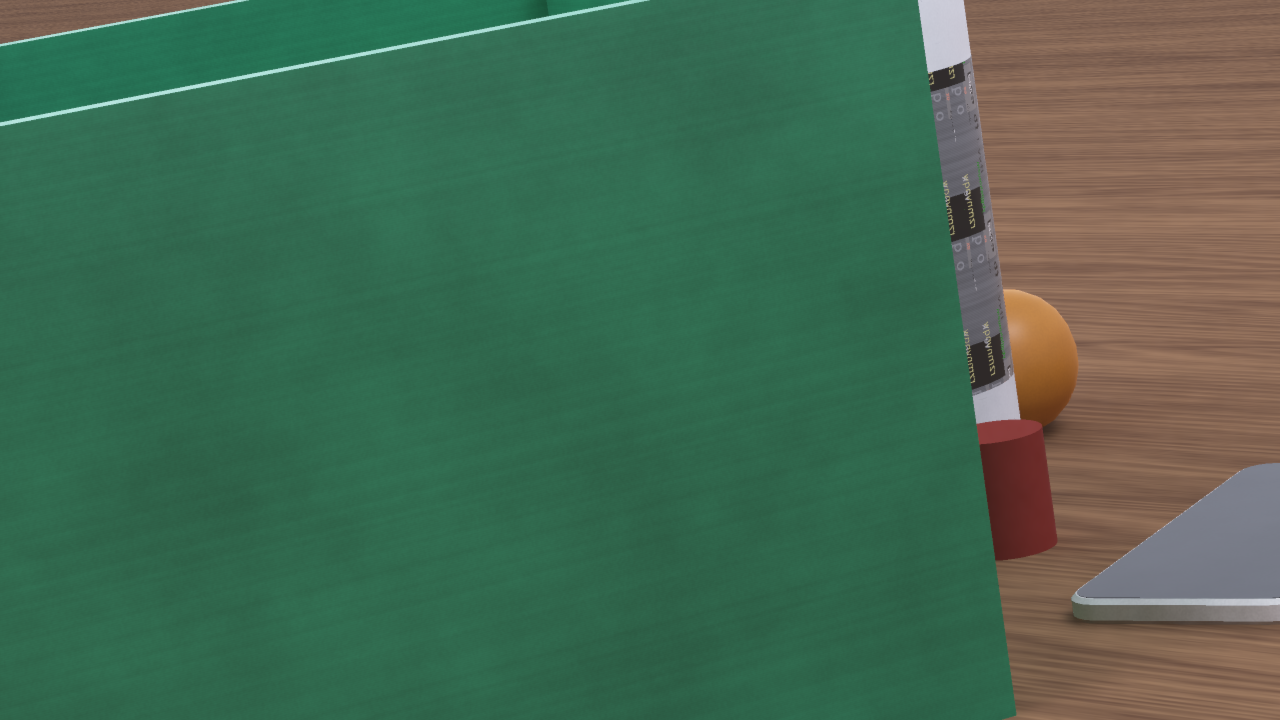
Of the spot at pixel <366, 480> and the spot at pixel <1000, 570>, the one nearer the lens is the spot at pixel <366, 480>.
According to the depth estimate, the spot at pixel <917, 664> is 1014 mm from the camera.
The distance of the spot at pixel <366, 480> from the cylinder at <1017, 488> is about 320 mm.
